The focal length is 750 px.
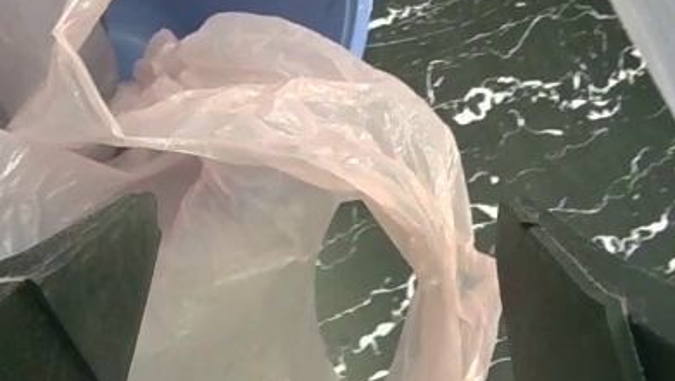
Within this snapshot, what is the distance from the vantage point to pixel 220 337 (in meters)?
0.217

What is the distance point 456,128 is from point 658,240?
7.93 inches

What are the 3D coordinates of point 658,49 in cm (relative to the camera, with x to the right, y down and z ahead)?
(29.2, -12.8, 66.1)

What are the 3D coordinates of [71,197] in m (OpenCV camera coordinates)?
(-0.080, 0.002, 0.229)

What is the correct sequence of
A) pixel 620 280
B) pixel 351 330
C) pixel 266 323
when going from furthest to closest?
pixel 351 330
pixel 266 323
pixel 620 280

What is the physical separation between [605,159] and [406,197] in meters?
0.511

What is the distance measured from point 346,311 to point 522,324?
429mm

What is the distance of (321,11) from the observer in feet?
1.056

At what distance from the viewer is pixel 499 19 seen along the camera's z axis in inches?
25.00

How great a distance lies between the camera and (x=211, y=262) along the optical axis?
0.219 meters

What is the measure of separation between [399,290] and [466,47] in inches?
8.36

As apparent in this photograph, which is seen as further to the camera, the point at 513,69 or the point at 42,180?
the point at 513,69

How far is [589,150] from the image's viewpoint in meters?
0.632

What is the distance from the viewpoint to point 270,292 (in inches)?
8.55

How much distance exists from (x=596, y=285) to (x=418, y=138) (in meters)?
0.090

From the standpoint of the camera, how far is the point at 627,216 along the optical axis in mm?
629

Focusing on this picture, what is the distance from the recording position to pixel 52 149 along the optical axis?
0.226m

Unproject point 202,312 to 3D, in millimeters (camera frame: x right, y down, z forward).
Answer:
(-38, 34, 215)

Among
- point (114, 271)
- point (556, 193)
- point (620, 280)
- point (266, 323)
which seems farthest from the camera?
point (556, 193)

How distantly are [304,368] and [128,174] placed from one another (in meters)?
0.083

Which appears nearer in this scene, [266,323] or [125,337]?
[125,337]

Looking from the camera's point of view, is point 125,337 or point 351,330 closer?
point 125,337

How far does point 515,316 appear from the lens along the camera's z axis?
0.435ft
